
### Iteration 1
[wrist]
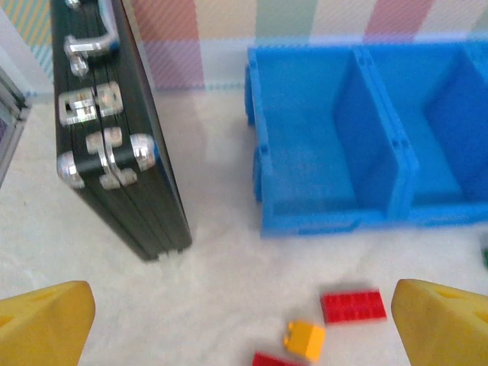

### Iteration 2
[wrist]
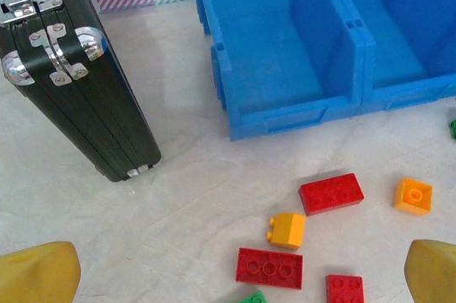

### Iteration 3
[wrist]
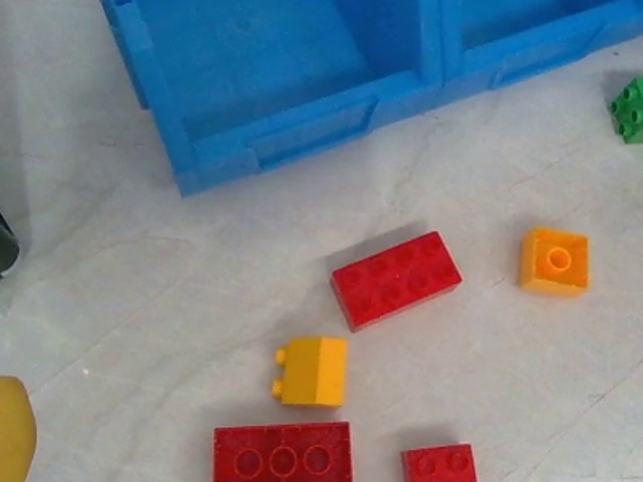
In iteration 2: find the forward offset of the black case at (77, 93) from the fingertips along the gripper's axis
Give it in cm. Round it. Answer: Looks like 15 centimetres.
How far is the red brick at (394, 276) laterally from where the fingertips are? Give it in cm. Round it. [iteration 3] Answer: Estimate: 3 centimetres right.
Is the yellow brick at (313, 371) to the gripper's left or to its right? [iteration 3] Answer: Easy: left.
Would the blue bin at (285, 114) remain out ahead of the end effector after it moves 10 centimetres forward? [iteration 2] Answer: Yes
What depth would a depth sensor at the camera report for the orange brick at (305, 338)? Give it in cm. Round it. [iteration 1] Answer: Its depth is about 30 centimetres.
